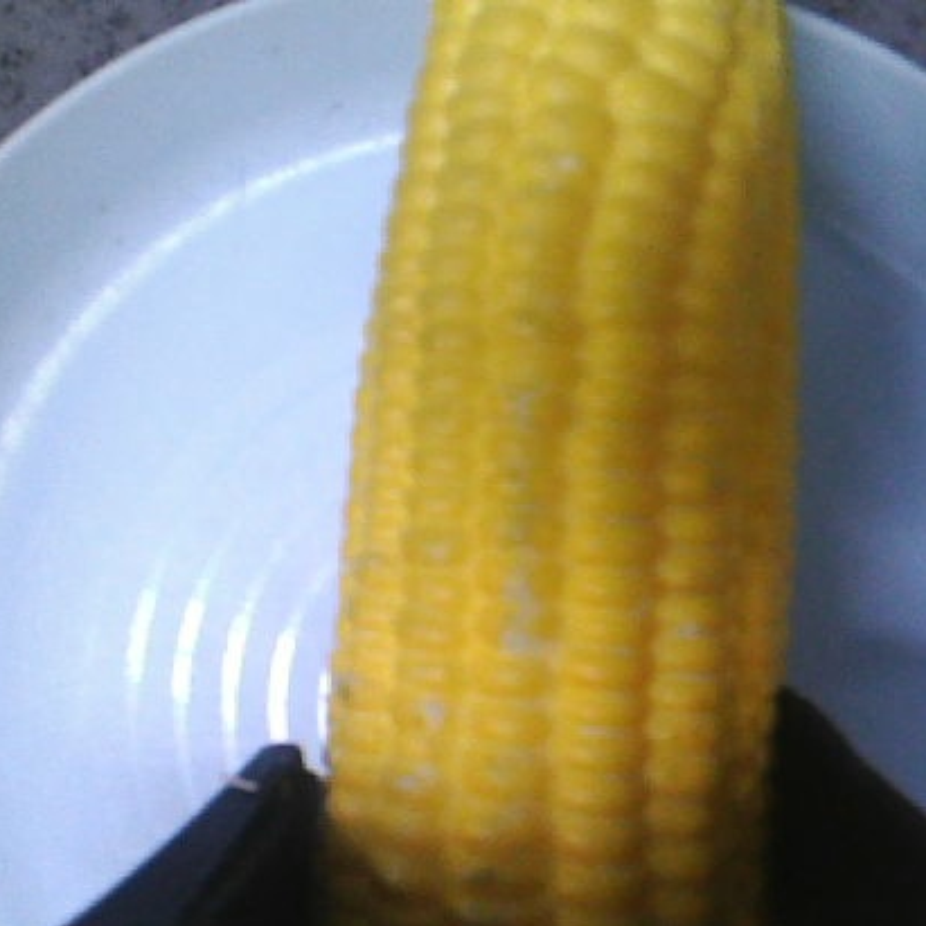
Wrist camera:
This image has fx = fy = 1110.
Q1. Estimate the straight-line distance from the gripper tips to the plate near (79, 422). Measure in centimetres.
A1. 8.8

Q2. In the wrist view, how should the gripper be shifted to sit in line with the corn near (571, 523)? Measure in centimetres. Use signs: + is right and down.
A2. (0.1, -3.6)

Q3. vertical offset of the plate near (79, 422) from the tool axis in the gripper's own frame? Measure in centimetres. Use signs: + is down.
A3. -2.8

